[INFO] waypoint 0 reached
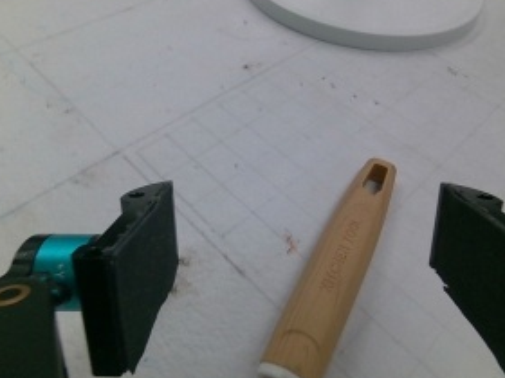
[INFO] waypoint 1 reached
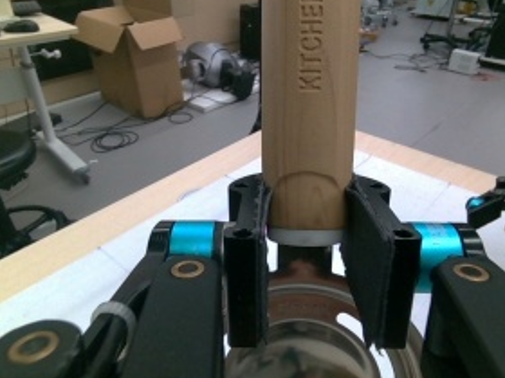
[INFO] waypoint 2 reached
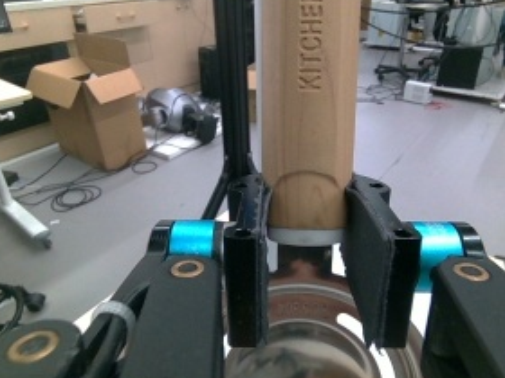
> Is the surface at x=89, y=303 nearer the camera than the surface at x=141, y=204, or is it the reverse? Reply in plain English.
The surface at x=89, y=303, I think.
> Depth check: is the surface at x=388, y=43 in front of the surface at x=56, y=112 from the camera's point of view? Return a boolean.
False
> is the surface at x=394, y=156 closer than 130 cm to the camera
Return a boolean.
False
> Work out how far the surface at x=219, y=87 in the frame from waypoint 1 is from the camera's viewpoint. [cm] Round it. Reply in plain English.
Roughly 254 cm.
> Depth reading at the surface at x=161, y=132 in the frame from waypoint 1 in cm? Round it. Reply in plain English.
It's about 211 cm away.
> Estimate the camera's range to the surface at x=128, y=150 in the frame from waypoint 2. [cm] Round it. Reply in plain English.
Somewhere near 227 cm.
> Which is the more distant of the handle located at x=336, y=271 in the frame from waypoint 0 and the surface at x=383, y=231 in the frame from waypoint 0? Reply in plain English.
The surface at x=383, y=231 in the frame from waypoint 0 lies farther out.
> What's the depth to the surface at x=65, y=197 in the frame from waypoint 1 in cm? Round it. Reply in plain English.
162 cm, roughly.
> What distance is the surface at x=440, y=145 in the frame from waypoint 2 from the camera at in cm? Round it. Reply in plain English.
Around 237 cm.
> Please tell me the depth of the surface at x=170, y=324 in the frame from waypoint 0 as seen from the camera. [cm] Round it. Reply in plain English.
Estimated at 16 cm.
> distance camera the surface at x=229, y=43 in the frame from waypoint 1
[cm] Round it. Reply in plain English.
Approximately 320 cm.
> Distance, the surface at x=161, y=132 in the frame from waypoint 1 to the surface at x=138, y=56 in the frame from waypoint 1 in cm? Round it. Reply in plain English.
41 cm
